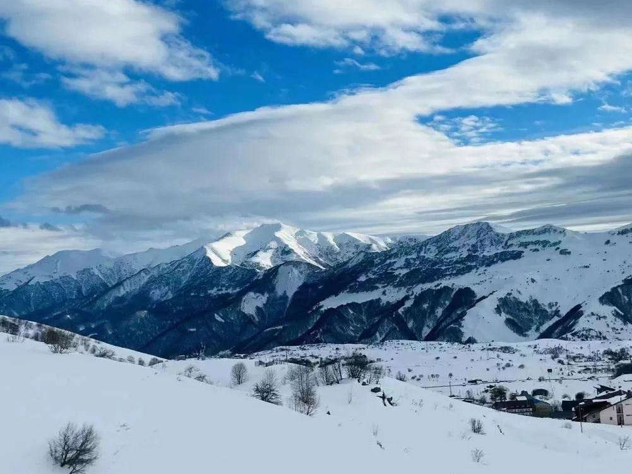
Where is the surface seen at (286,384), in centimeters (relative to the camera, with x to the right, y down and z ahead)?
(-288, 1432, 5786)

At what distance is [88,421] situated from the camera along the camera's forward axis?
64.2 ft

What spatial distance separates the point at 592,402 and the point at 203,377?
47277 millimetres

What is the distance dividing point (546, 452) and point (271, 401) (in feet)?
55.2

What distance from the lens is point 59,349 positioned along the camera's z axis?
29.9 meters

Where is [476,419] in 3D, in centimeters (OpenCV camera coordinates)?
(1080, 1224, 3976)

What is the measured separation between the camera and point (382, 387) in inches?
1813

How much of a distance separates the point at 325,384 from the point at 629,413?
38.3 m

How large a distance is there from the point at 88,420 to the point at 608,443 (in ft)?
112

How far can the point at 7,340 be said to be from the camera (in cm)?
3107

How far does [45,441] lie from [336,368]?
159ft

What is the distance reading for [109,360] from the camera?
30716 millimetres

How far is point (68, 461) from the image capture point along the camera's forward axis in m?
16.2

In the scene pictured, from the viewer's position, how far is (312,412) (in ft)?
111

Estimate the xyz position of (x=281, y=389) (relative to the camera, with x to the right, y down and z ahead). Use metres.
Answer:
(-3.00, 13.25, 51.54)

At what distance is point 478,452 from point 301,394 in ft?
42.4

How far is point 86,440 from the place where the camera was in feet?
55.0

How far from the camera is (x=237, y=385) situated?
69.3m
